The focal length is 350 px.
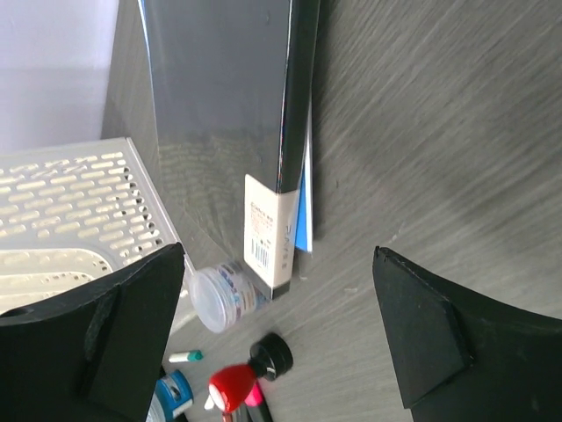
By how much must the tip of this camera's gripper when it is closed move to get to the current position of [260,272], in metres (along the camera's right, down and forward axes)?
(-0.015, 0.031, 0.124)

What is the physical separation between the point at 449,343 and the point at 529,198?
0.371ft

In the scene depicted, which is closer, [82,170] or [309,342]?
[309,342]

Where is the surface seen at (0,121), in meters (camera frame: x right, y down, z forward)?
(-0.408, -0.128, 0.492)

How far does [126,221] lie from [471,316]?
41.5 cm

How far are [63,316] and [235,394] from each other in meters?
0.258

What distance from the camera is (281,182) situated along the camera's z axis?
0.224 meters

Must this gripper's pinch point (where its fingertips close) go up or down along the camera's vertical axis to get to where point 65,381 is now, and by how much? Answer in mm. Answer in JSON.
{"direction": "down", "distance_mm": 17}

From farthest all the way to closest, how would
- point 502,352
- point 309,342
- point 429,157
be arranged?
point 309,342
point 429,157
point 502,352

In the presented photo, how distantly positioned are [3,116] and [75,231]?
25.3 cm

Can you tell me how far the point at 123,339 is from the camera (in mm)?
94

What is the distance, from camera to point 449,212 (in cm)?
18.6

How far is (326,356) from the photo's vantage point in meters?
0.292

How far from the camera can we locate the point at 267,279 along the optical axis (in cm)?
26.6

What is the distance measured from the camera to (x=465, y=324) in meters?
0.074

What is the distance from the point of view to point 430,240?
0.197 m

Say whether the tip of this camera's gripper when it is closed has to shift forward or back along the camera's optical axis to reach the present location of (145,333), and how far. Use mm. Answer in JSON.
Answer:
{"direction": "back", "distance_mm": 41}

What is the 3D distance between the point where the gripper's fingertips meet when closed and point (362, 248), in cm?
10.3

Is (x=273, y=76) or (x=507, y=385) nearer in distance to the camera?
(x=507, y=385)

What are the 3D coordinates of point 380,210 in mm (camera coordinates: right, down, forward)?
(62, 0, 216)

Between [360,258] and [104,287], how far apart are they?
7.04 inches

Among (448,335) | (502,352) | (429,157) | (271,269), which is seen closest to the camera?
(502,352)

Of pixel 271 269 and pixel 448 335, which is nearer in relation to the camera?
pixel 448 335

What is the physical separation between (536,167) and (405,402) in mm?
118

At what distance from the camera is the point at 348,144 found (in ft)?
0.725

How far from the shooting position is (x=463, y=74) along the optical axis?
0.163 meters

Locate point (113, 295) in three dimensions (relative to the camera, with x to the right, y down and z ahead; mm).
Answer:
(-44, 22, 89)
